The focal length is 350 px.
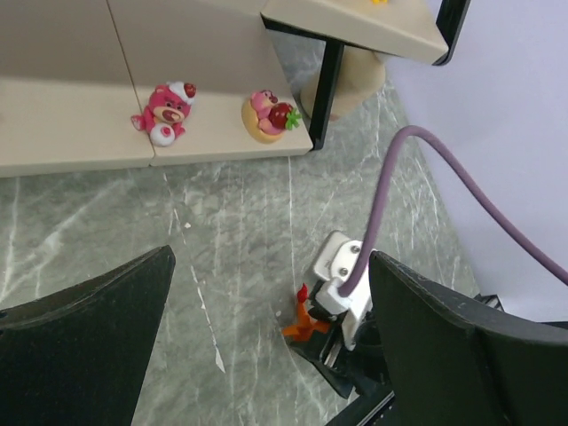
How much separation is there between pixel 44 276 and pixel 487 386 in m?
0.31

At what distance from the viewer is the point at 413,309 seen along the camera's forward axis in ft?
0.32

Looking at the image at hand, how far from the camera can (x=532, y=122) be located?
65.3 cm

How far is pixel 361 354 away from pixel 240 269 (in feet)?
0.55

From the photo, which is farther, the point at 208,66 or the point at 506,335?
the point at 208,66

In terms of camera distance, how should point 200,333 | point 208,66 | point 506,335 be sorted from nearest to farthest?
point 506,335 < point 200,333 < point 208,66

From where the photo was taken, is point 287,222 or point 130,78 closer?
point 130,78

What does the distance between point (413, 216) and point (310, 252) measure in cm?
28.8

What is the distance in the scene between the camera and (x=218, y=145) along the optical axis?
39.1cm

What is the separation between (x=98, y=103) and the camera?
321 mm

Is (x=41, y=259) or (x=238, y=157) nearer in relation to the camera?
(x=41, y=259)

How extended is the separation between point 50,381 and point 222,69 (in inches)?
16.60

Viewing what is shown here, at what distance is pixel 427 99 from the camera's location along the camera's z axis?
0.79 metres

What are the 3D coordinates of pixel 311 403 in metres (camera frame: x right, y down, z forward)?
(0.032, 0.210, 0.385)

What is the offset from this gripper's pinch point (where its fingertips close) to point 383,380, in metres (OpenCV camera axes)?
(0.083, 0.109, 0.115)

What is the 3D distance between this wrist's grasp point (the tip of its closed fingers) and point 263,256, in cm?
26.4

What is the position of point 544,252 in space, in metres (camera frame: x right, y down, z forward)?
(0.512, 0.073, 0.672)

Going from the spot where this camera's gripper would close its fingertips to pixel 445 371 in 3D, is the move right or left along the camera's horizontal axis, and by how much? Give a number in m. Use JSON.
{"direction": "right", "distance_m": 0.043}

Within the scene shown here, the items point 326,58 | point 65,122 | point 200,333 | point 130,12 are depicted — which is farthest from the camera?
point 326,58

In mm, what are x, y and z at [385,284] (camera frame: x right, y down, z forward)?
(36, 24, 122)

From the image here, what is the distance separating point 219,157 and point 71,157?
5.93 inches

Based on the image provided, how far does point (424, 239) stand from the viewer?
2.134ft

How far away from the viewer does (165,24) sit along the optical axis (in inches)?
15.73

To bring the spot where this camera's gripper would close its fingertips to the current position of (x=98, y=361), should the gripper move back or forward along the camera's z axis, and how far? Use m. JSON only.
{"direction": "back", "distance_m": 0.058}

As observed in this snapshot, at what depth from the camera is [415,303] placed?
95 millimetres

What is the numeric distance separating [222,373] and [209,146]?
23.4 cm

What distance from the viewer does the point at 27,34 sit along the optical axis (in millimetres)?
302
